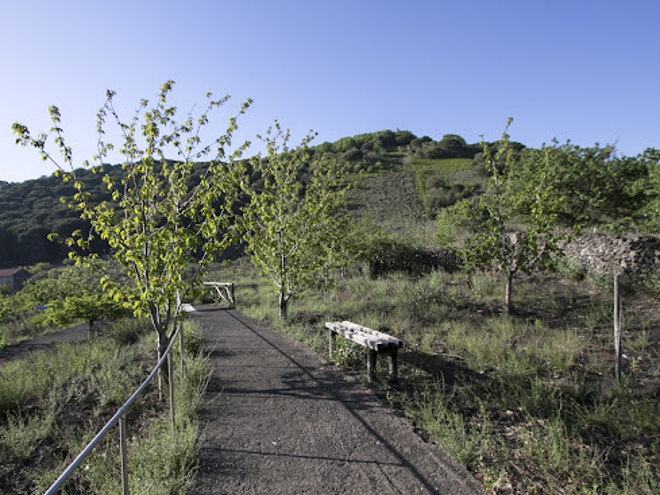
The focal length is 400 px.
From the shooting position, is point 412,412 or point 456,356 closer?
point 412,412

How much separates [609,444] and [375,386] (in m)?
2.52

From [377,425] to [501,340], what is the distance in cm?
389

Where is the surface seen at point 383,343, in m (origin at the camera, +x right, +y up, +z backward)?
(0.71, -1.27, -5.33)

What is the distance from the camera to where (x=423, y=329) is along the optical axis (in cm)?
806

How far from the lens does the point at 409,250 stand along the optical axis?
1618cm

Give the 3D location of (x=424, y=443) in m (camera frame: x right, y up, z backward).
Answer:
(0.89, -1.86, -3.81)

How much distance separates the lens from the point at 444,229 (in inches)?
573

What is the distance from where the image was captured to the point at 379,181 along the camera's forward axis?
5070 cm

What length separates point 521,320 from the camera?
28.9 ft

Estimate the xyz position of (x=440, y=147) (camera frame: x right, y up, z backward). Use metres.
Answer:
(19.04, 17.29, -70.79)

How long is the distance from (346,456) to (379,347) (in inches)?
73.8

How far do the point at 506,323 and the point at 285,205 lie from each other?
5.50 metres

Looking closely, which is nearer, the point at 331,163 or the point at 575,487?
the point at 575,487

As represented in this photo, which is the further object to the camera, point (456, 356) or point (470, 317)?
point (470, 317)

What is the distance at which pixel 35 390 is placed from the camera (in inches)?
215

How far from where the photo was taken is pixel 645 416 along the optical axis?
4.15 m

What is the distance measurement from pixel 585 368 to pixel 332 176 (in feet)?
20.9

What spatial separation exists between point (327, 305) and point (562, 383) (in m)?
6.46

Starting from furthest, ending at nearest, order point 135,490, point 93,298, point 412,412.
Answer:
point 93,298, point 412,412, point 135,490

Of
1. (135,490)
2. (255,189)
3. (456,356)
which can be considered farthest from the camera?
(255,189)

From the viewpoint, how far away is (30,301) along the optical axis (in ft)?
37.9

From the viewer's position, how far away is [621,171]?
768 inches
